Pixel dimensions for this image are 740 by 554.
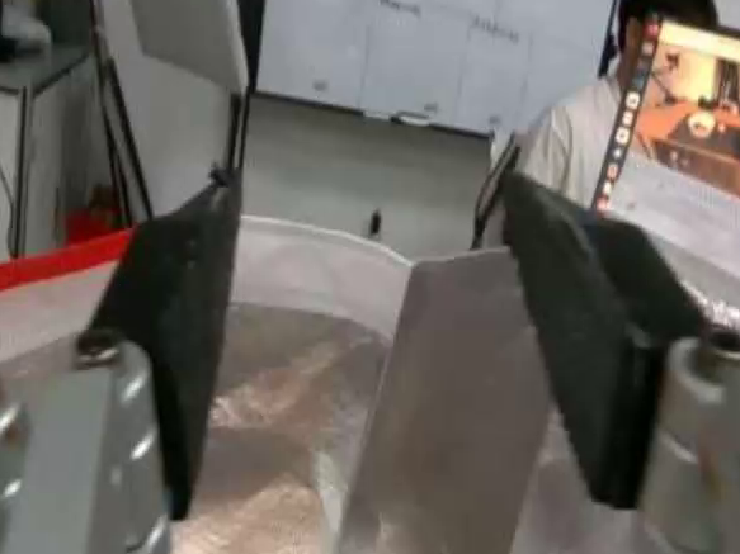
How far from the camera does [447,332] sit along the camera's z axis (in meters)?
0.29

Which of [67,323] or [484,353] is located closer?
[67,323]

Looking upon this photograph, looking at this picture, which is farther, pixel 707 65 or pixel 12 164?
pixel 12 164

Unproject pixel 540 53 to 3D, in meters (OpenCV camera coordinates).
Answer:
(0.800, -0.792, 2.895)

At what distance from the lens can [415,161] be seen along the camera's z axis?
3010mm

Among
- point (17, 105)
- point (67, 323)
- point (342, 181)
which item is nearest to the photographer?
point (67, 323)

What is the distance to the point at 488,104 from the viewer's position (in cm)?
288.4

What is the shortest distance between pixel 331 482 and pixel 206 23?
54.32 inches

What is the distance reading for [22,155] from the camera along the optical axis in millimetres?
1610

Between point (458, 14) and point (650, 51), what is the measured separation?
1.65 metres

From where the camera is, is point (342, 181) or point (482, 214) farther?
point (342, 181)

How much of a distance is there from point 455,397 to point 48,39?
2.08 m

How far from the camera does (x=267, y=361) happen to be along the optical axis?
0.30m

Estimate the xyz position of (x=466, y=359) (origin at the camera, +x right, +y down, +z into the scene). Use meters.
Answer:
(0.045, 0.028, 0.294)

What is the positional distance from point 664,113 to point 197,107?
2086mm

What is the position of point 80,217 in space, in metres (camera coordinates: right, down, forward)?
(-1.198, -0.185, 2.481)

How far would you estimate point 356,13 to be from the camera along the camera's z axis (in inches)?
102.85

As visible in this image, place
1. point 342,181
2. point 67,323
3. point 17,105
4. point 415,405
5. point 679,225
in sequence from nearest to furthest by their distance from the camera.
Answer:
point 67,323, point 679,225, point 415,405, point 17,105, point 342,181

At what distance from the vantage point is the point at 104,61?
2.39 m

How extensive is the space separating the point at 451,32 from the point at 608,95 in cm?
111.8

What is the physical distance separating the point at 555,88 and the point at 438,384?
9.420ft

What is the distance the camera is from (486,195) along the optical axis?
6.562 ft

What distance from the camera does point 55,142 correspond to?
1.98 meters
